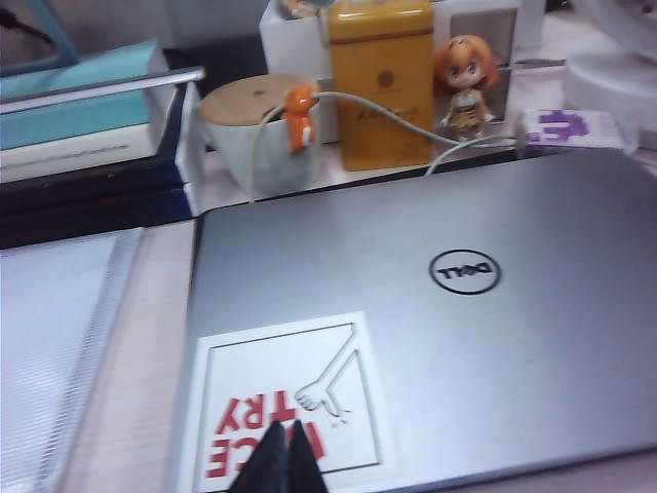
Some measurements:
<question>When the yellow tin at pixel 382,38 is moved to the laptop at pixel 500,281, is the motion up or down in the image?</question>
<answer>down</answer>
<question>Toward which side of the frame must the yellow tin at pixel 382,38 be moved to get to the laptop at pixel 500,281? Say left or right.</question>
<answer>right</answer>
